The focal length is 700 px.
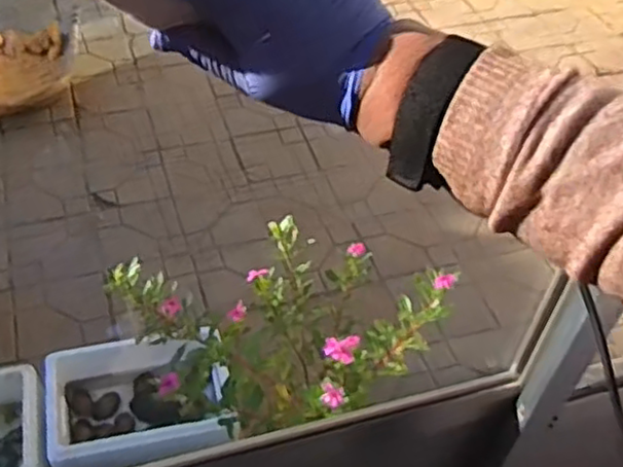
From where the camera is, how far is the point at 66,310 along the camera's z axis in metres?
1.750

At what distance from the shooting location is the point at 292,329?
132.9 centimetres

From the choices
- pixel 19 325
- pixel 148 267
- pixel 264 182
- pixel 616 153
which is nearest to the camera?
pixel 616 153

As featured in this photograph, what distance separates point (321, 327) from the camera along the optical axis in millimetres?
1396

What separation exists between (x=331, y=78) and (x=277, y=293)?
92.0 centimetres

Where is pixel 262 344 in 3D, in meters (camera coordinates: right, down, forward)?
(-0.095, 0.214, 1.334)

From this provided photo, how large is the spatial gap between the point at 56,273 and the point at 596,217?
1722 millimetres

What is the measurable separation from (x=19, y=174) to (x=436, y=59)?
193.3cm

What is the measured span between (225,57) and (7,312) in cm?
156.2

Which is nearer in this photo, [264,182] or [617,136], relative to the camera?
[617,136]

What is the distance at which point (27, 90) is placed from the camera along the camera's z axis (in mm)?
2260

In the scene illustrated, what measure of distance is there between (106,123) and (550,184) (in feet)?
6.864

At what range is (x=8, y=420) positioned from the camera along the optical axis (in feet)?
4.786

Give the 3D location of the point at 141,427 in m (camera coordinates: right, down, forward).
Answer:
(-0.371, 0.422, 1.478)

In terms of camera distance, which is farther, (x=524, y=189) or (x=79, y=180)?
(x=79, y=180)

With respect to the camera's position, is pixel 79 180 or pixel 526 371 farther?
pixel 79 180

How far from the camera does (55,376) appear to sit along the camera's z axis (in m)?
1.446

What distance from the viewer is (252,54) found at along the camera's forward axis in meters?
0.356

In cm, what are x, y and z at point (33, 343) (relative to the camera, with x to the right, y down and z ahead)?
(-67.9, 26.7, 165.9)

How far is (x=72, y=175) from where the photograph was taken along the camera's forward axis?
2.066m

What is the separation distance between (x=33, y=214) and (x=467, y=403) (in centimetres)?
148.4

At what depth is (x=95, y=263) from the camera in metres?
1.866

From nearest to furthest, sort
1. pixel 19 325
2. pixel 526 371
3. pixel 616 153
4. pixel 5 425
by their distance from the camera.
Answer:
pixel 616 153 → pixel 526 371 → pixel 5 425 → pixel 19 325
